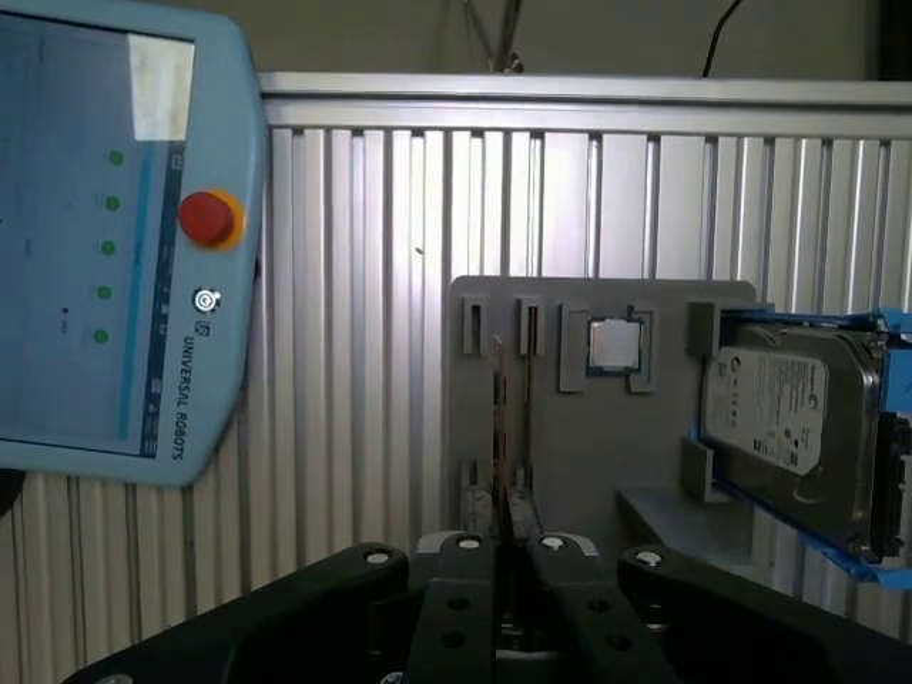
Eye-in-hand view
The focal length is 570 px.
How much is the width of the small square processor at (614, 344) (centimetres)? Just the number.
3.4

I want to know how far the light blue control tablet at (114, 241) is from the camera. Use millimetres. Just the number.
346

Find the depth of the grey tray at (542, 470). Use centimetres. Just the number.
38.4

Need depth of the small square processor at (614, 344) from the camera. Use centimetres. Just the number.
36.8

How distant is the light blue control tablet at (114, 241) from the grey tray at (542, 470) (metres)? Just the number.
0.312

